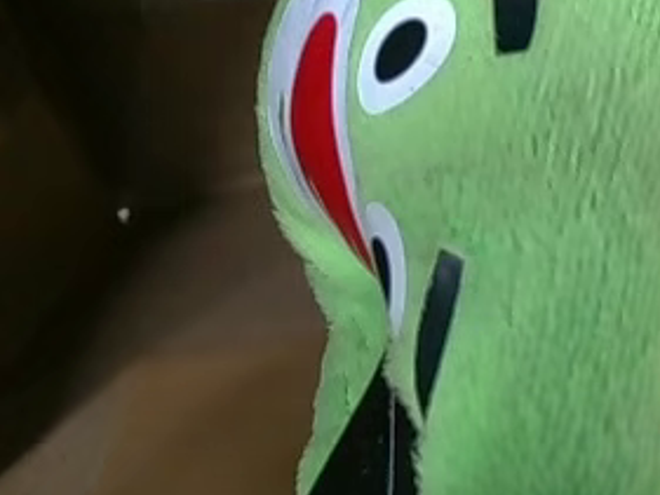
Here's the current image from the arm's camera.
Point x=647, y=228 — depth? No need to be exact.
6 cm

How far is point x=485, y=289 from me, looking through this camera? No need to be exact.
6 cm

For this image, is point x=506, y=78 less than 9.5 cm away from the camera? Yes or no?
yes

